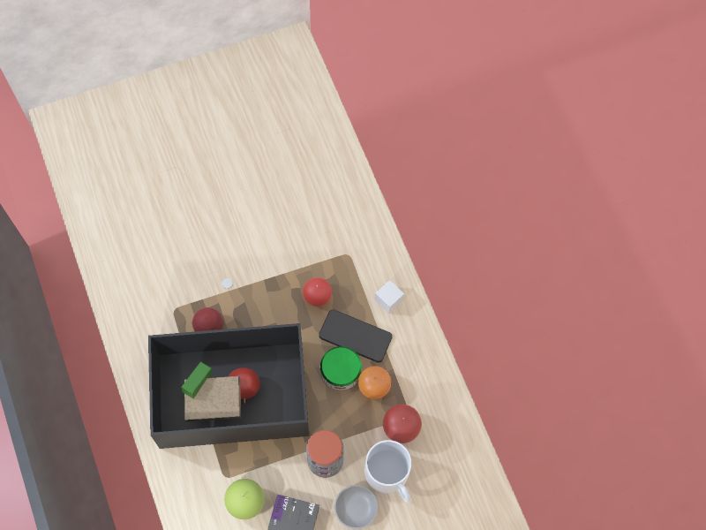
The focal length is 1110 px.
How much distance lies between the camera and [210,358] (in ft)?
7.509

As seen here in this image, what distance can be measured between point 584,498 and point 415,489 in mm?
859

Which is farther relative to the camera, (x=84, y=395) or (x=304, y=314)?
(x=84, y=395)

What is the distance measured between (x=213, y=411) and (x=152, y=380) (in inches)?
5.22

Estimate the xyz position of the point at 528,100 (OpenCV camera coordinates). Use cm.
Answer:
(52.5, -49.3, 332.5)

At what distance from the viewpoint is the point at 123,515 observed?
2858 mm

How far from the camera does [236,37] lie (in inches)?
100.43

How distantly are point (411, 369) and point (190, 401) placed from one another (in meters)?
0.458

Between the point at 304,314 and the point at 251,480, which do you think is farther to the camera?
the point at 304,314

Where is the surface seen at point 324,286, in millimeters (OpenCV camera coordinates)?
(-59, 45, 2297)

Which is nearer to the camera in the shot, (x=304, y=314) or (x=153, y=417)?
(x=153, y=417)

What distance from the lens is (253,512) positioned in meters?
2.127

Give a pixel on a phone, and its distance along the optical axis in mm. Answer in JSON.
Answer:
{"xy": [356, 336], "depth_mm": 2306}

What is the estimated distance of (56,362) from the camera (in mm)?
2853

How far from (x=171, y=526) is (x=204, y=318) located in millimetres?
414

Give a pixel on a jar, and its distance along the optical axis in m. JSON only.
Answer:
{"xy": [325, 453], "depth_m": 2.096}

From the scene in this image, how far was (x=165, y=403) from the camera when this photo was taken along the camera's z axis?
225.2 centimetres

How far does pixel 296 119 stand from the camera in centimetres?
249.9

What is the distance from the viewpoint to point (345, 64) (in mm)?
3361
